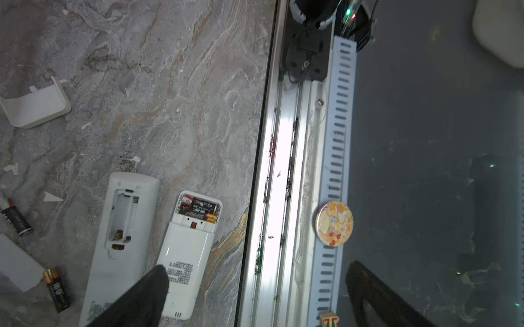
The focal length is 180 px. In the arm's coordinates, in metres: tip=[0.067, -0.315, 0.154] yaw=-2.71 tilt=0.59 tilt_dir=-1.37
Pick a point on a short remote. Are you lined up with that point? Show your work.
Short remote: at (187, 263)
Spot straight below the gripper: (237, 223)
Gap right in the image ~ -0.057 m
Gap up in the image ~ -0.036 m
Image right, in the arm's axes = (cos(yaw), sin(yaw)) = (cos(-2.71), sin(-2.71)) = (-0.908, -0.418)
Image up, in the arm's axes = (-sin(yaw), cos(yaw)) = (0.418, -0.908)
Move = gap right * image right + gap up * image up = -0.057 * (-0.908, -0.418) + (-0.036) * (0.418, -0.908) = (0.037, 0.057) m
Goal = tip + move = (0.067, -0.315) + (0.037, 0.057) = (0.104, -0.258) m
Length of the move = sqrt(0.037**2 + 0.057**2) = 0.068 m
Lined up (within 0.02 m)? 0.068 >= 0.02, so no
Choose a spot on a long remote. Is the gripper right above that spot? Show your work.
Long remote: at (125, 240)
Spot straight below the gripper: (237, 223)
Gap right in the image ~ -0.123 m
Gap up in the image ~ -0.011 m
Image right, in the arm's axes = (cos(yaw), sin(yaw)) = (cos(-2.71), sin(-2.71)) = (-0.908, -0.418)
Image up, in the arm's axes = (-sin(yaw), cos(yaw)) = (0.418, -0.908)
Move = gap right * image right + gap up * image up = -0.123 * (-0.908, -0.418) + (-0.011) * (0.418, -0.908) = (0.107, 0.061) m
Goal = tip + move = (0.067, -0.315) + (0.107, 0.061) = (0.174, -0.254) m
Length of the move = sqrt(0.107**2 + 0.061**2) = 0.123 m
Lined up (within 0.02 m)? 0.123 >= 0.02, so no
